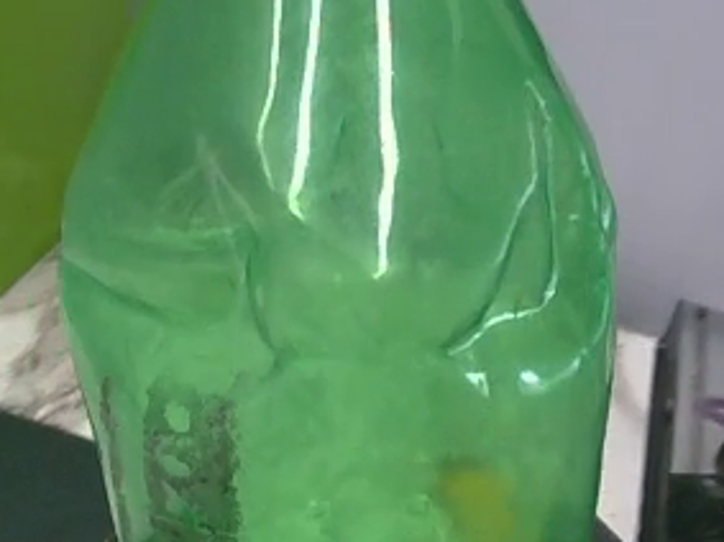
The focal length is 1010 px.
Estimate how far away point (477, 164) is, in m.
0.087
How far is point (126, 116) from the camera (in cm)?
9.1
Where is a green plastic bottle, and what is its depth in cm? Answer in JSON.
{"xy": [341, 203], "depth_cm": 8.5}
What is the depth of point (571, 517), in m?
0.108
